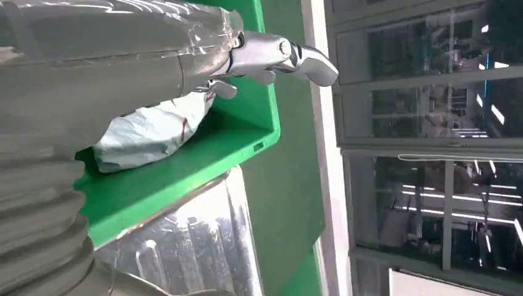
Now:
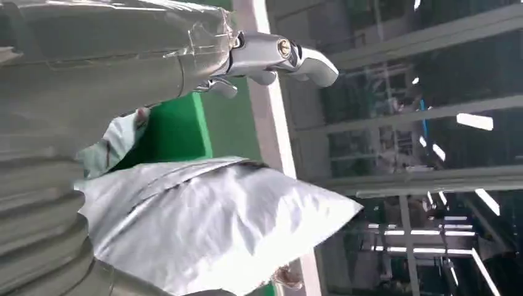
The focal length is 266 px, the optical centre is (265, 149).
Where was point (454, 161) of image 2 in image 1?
[514, 127]
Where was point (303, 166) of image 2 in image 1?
[343, 123]
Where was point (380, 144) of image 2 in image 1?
[429, 102]
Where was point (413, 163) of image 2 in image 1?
[464, 125]
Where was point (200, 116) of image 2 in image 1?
[270, 88]
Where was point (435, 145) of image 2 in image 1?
[493, 107]
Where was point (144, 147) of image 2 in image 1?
[208, 114]
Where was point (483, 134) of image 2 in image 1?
out of view
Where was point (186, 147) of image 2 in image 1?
[255, 117]
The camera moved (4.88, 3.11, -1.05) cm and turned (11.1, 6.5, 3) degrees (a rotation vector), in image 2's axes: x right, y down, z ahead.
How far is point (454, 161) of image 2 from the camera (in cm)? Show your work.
Same point in image 1: (514, 127)
Lens distortion: small
Without the rotation = (514, 127) rotated by (-11.1, -6.5, -3) degrees = (462, 167)
Parallax in x = 462 - 454 = 8 px, too small to triangulate
Depth: about 155.3 cm
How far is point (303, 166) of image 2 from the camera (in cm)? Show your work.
Same point in image 1: (343, 123)
Lens distortion: small
Without the rotation = (343, 123) rotated by (-11.1, -6.5, -3) degrees = (311, 172)
Parallax in x = 311 - 303 = 8 px, too small to triangulate
Depth: about 190.9 cm
